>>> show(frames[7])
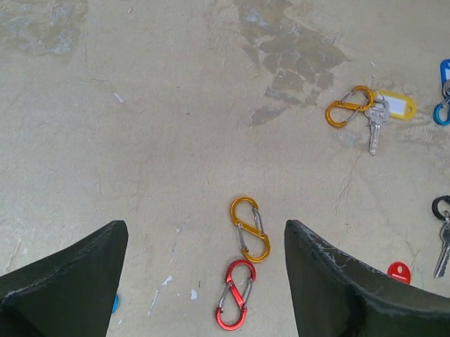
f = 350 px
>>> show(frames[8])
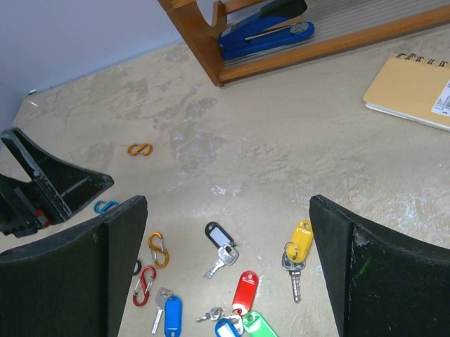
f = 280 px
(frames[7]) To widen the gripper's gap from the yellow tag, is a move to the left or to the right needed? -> Left
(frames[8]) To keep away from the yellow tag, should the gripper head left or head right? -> Left
